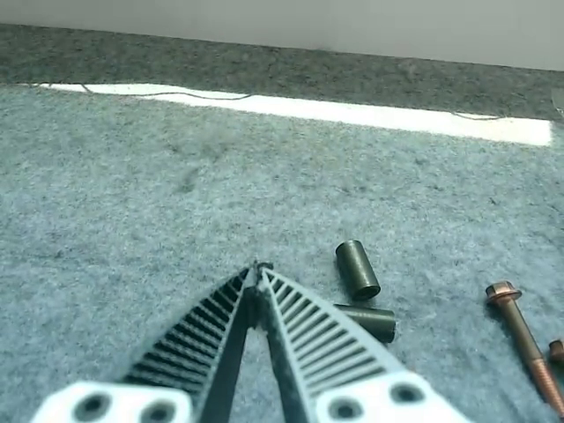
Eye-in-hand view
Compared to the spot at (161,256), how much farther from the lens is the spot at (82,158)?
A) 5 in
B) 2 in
B) 2 in
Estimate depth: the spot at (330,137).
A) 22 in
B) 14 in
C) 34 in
B) 14 in
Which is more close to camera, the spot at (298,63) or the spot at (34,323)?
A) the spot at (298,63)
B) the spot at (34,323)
B) the spot at (34,323)
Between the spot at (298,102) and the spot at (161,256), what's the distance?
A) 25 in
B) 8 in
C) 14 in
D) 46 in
B) 8 in
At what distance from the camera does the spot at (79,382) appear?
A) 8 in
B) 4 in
A) 8 in
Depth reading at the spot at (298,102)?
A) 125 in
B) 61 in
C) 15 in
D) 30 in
C) 15 in
